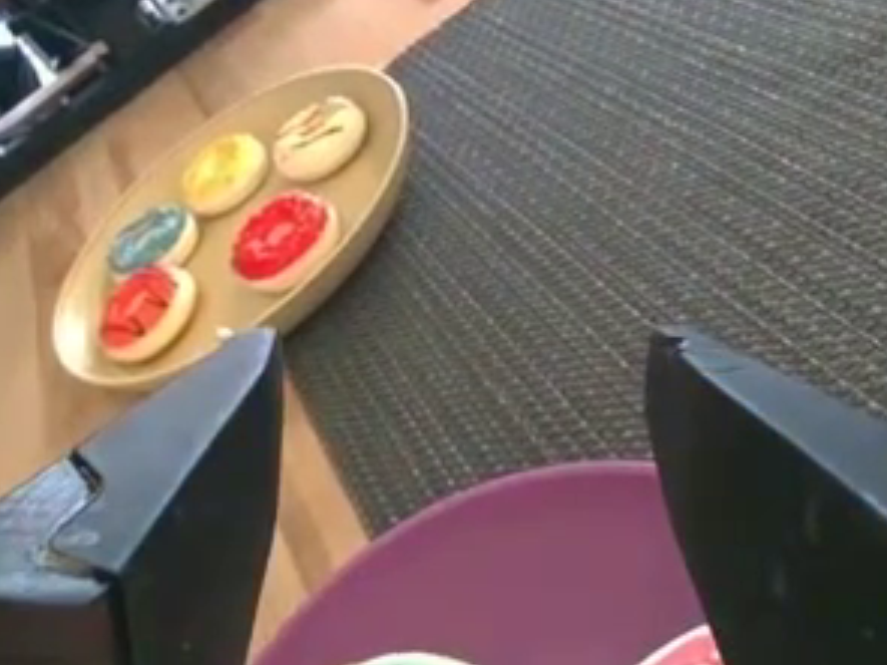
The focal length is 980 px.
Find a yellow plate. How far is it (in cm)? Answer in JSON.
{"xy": [266, 109], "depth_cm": 52.3}
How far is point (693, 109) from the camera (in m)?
0.37
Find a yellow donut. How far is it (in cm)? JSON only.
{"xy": [227, 173], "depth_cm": 50.0}
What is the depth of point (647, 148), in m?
0.37
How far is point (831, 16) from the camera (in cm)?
36.5
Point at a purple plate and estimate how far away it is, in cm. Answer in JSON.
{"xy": [527, 582], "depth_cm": 24.5}
